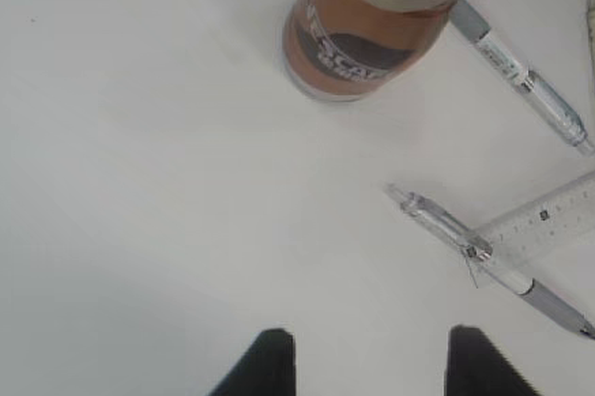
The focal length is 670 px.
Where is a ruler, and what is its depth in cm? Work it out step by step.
Position in the image: (575, 208)
Endpoints: (562, 186), (585, 232)
Apparent size = √((585 - 562)² + (232 - 186)²) = 51 px
True size ≈ 3.0 cm
Depth = focal length · true size / apparent size = 670 · 3.0 / 51 = 39.4 cm
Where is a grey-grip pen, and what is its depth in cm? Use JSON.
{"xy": [518, 74], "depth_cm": 37.9}
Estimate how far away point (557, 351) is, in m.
0.378
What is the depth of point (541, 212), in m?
0.383
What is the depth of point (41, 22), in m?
0.304
